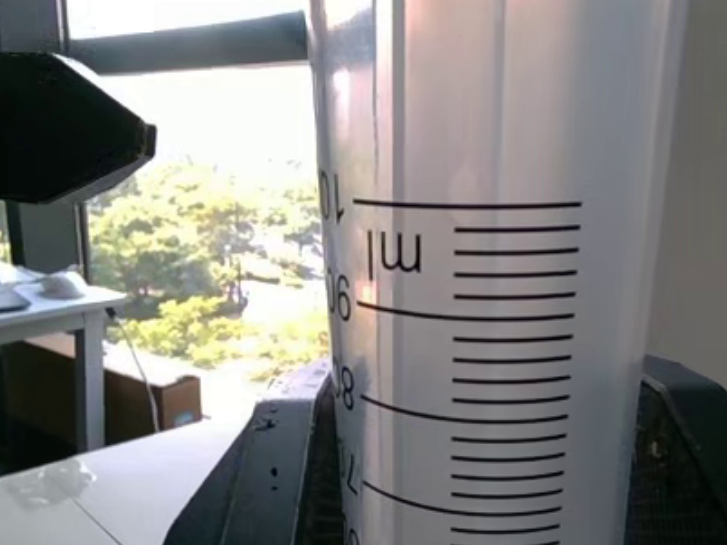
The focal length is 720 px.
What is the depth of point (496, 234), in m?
0.059
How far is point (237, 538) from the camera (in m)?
0.062
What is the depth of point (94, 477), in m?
0.574
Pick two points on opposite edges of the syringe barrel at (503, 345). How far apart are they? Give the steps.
True span ≈ 3.0 cm
Opposite edges: (331, 345), (642, 345)
Span in pixels = 642 − 331 = 311 px
